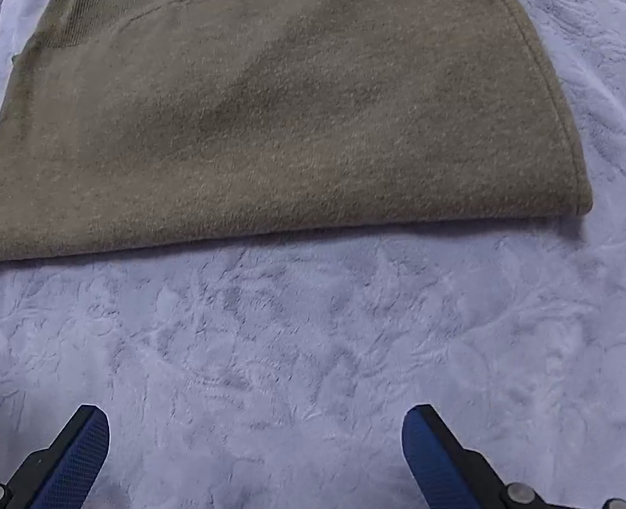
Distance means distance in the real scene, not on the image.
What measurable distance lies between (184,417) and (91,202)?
0.144m

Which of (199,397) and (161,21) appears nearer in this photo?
(199,397)

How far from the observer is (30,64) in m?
0.263

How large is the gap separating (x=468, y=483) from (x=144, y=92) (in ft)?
0.849

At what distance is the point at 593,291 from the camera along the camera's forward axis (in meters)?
0.159

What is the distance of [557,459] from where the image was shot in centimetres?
13.7

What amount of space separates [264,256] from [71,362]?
0.146 meters

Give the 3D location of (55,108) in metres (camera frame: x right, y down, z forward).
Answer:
(-0.198, -0.124, 0.257)

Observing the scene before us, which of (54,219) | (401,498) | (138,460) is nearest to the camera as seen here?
(401,498)

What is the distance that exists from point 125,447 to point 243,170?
16.6 cm

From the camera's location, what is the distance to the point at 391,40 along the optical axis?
0.194 metres

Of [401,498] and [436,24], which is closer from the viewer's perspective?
[401,498]

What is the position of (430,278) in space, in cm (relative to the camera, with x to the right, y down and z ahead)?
(5.4, 1.0, 17.7)

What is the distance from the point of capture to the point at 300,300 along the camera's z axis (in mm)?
189

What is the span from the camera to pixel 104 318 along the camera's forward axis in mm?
219

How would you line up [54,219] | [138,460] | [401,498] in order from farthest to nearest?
[54,219], [138,460], [401,498]

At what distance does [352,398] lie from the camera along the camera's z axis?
0.558ft

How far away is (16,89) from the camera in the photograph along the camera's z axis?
0.841 feet

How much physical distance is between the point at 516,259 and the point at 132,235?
19.7 centimetres

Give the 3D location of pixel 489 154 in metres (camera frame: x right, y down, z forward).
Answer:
(0.079, -0.045, 0.162)

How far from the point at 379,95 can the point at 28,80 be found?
29.6 cm

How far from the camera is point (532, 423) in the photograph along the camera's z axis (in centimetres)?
14.6

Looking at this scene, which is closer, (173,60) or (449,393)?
(449,393)
